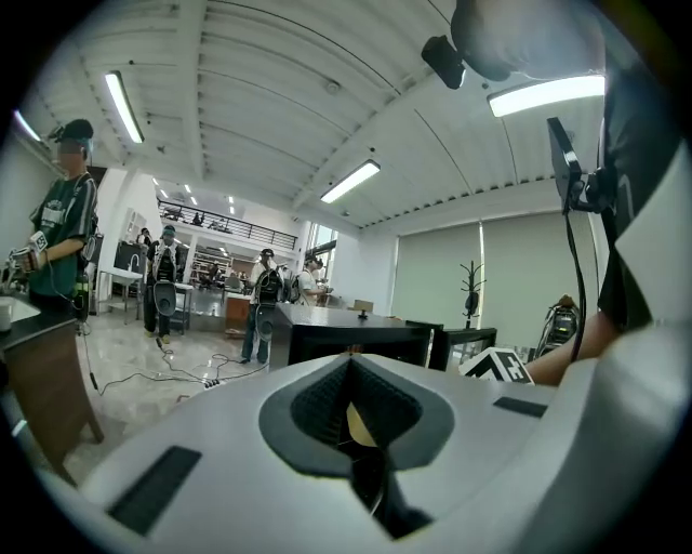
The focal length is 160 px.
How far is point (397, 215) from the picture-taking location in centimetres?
317.8

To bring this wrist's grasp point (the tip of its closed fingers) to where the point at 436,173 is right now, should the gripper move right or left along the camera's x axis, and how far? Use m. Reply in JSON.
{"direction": "right", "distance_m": 1.201}

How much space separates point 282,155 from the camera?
1882 mm

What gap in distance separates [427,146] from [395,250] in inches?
81.92

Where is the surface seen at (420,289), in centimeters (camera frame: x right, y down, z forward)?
(136.9, 28.0, 286.0)

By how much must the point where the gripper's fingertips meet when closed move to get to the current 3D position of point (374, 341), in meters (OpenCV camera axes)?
(0.050, 0.084, 0.207)

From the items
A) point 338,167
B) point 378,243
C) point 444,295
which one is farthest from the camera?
point 378,243

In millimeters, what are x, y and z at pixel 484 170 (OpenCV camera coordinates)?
(1756, -1319, 1475)

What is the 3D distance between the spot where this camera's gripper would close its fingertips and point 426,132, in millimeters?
2080

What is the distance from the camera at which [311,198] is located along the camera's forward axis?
2.96 meters

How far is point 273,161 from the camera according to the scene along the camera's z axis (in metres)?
2.01

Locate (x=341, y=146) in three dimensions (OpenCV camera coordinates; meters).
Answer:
(-0.061, -1.532, 1.657)

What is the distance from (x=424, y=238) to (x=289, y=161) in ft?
8.69

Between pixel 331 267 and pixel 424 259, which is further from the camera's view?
pixel 331 267

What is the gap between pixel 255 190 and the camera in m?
2.67

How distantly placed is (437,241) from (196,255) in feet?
19.82

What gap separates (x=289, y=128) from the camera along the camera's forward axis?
1441 mm

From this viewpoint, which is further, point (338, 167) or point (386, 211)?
point (386, 211)

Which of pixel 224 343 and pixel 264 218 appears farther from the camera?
pixel 264 218

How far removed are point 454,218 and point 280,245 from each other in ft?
14.11

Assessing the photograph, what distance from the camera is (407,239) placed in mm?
3171

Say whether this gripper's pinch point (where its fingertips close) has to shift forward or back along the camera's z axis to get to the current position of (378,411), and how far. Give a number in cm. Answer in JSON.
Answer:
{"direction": "back", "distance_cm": 3.4}

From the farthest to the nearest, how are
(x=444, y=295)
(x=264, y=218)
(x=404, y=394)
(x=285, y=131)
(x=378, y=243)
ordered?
(x=264, y=218)
(x=378, y=243)
(x=444, y=295)
(x=285, y=131)
(x=404, y=394)

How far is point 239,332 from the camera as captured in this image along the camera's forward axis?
236.4cm

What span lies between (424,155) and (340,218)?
237.3 cm

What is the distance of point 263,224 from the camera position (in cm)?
426.9

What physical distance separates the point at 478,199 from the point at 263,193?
12.230 ft
